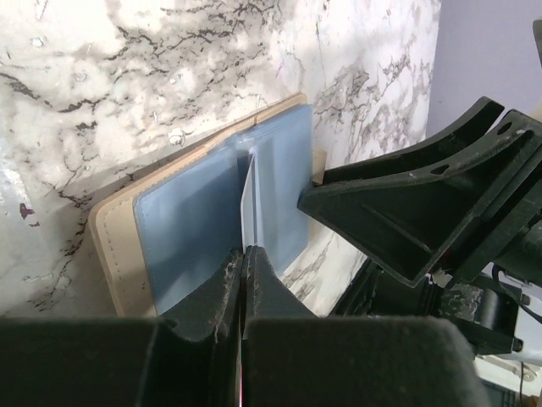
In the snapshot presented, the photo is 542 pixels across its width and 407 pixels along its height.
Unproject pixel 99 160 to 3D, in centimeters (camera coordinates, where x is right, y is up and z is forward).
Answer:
(-5.7, 1.4, 12.0)

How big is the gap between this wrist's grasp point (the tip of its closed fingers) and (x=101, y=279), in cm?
5.5

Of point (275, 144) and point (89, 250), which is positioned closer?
point (89, 250)

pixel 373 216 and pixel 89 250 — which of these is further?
pixel 373 216

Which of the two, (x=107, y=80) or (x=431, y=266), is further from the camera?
(x=431, y=266)

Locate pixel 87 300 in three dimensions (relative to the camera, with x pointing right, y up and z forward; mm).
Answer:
(-64, -34, 125)

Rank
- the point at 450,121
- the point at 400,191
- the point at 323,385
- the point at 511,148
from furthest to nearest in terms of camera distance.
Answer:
the point at 450,121
the point at 400,191
the point at 511,148
the point at 323,385

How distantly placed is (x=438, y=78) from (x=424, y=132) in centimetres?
9.2

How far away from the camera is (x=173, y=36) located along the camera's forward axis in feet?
0.445

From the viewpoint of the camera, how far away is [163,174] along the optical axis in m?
0.135

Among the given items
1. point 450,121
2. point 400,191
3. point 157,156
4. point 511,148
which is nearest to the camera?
point 157,156

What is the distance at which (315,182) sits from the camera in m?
0.242

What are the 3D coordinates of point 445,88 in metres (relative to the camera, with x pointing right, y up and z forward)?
(0.282, 0.186, 0.596)

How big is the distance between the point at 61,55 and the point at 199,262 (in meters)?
0.093

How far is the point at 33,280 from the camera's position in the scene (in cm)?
10.8

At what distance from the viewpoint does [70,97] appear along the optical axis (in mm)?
108

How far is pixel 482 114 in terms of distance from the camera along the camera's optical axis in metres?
0.218

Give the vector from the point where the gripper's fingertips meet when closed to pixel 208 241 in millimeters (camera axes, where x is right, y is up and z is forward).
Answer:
(-18, 4, 13)

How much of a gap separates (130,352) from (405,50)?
0.443 metres

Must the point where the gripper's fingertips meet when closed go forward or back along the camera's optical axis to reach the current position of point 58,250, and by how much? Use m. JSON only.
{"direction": "back", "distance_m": 0.035}

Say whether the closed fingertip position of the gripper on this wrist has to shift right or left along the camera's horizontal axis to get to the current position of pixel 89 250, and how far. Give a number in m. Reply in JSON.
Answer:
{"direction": "left", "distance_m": 0.052}

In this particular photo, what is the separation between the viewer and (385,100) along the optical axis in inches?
14.85

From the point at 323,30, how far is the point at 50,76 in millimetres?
181

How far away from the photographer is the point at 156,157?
0.459 feet

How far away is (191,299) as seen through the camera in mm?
88

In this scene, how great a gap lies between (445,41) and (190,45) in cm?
55.4

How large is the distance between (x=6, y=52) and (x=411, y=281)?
0.202m
